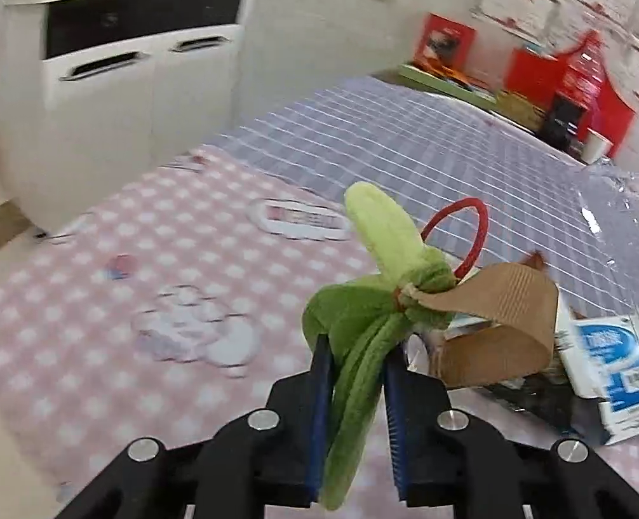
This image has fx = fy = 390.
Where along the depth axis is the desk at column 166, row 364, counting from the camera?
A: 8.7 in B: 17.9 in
A
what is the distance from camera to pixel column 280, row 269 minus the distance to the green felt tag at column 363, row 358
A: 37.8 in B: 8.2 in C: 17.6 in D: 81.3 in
B
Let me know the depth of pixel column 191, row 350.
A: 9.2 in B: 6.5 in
A
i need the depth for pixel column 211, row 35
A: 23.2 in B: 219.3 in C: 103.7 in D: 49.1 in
D
